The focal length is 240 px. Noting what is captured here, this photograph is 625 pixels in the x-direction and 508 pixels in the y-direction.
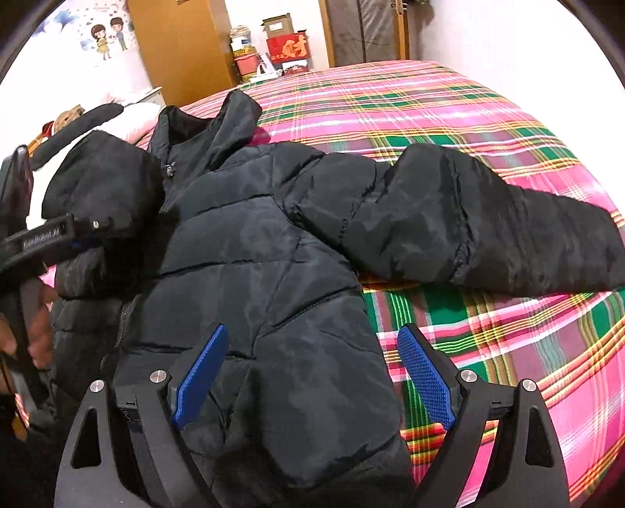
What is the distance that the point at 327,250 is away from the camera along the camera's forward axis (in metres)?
0.190

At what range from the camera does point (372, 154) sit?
12.28 inches

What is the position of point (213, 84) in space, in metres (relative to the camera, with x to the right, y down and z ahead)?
(-0.899, -1.659, 1.649)

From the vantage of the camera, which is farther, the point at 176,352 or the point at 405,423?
the point at 176,352

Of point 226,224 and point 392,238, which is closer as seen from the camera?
point 392,238

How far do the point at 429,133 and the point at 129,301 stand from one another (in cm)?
48.6

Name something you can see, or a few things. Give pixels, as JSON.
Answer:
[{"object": "wooden wardrobe", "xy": [176, 43]}]

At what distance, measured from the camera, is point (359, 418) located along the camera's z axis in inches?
4.30

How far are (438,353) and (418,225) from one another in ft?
0.341

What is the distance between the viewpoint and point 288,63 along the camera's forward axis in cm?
178.7

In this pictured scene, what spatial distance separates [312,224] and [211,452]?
0.614 ft

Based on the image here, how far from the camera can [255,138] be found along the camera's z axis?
0.413 metres

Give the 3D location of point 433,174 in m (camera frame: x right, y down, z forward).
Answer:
(0.107, -0.076, 0.178)

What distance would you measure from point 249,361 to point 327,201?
141mm

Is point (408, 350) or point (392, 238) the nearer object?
point (408, 350)

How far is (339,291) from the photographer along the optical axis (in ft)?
0.542

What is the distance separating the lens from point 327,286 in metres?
0.168

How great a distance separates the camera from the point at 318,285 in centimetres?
16.9
